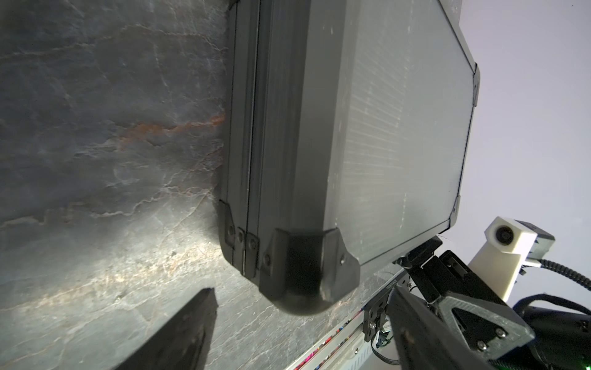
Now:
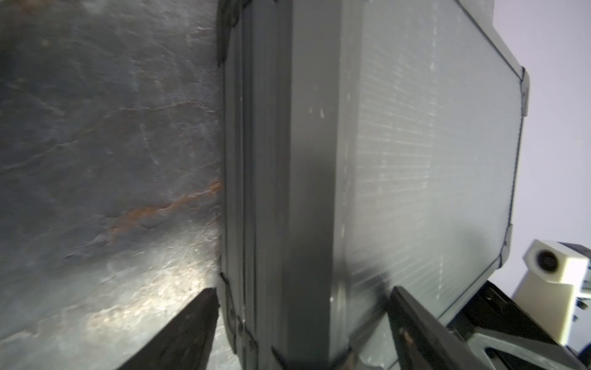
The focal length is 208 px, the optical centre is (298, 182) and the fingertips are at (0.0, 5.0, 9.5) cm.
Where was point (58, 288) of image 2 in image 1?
[67, 182]
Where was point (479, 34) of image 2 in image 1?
[448, 26]
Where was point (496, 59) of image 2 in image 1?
[457, 49]
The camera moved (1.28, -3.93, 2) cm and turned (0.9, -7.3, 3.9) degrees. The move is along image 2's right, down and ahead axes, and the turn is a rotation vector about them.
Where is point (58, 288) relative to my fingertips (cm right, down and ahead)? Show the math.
Match in image 1: (67, 182)
Lens distortion: small
With the camera's turn undone = (67, 182) rotated by (-0.9, 7.3, -3.9) degrees = (120, 198)
Shift in y = 198 − 288 = -90 px
Pixels from centre = 198 − 182 = 16 px
Depth = (focal length × move down − pixels from centre × move ahead) ÷ shift = (208 × (-3.93) − 16 × 2) ÷ (-90) = (-817.44 − 32) ÷ (-90) = -849.44 ÷ (-90) = 9.4 cm
Right of the camera ≈ -10.9 cm
Down from the camera ≈ 4.5 cm
From the fingertips = (right, down, depth) − fingertips = (-10.9, 4.5, 9.4) − (0.0, 5.0, 9.5) = (-10.9, -0.5, -0.1) cm
Would closing now pinch that exact spot? no
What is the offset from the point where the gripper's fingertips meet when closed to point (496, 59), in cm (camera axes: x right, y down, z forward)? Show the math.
Match in image 1: (457, 49)
Lens distortion: small, but non-square pixels can throw off triangulation
Depth ≈ 15.2 cm
Right of the camera ≈ 14.5 cm
Down from the camera ≈ -8.5 cm
From the fingertips = (right, down, depth) − fingertips = (14.5, -8.5, 15.2) − (0.0, 5.0, 9.5) = (14.5, -13.5, 5.7) cm
Would closing now pinch that exact spot? no
